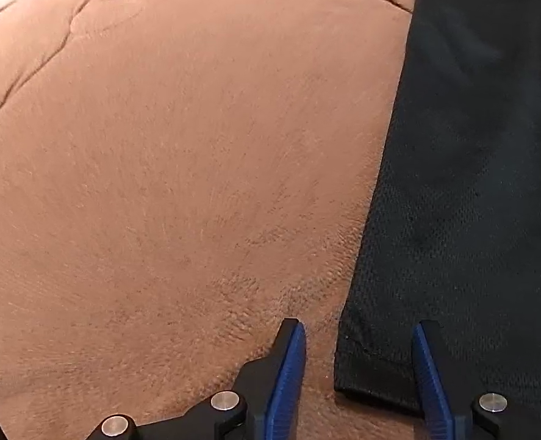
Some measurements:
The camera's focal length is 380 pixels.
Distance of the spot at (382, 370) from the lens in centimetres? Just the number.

11.0

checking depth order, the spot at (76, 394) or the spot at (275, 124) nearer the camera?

spot at (76, 394)

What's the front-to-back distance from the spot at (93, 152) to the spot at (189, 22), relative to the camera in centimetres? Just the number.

5.8

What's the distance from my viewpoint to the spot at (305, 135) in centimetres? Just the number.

16.5

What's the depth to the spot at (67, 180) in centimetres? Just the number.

14.6

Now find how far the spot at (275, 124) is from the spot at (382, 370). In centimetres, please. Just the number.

11.3

